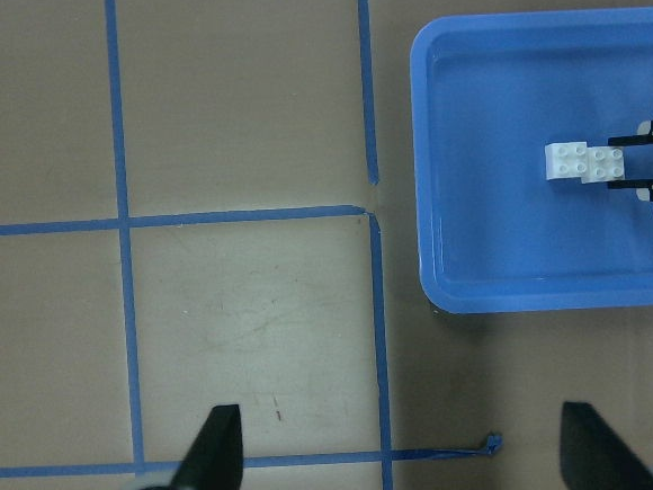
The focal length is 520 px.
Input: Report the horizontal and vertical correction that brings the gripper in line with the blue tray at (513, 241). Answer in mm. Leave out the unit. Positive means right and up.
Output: [131, 3]
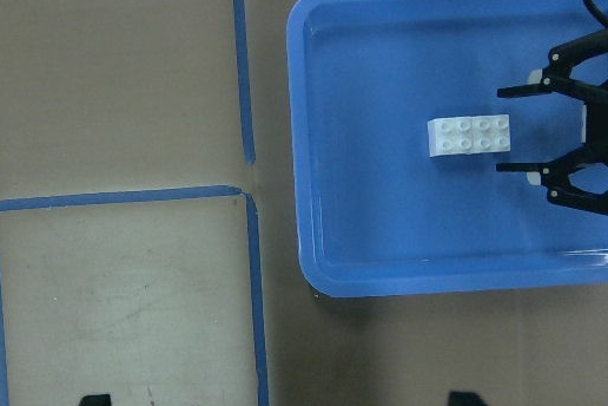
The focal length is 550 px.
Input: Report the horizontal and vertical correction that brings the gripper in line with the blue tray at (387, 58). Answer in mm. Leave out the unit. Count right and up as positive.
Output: [121, 152]
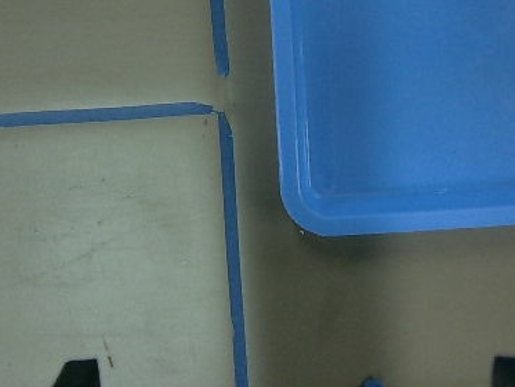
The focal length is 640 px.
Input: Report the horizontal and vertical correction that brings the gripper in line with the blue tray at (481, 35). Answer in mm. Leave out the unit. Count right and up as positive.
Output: [164, 98]
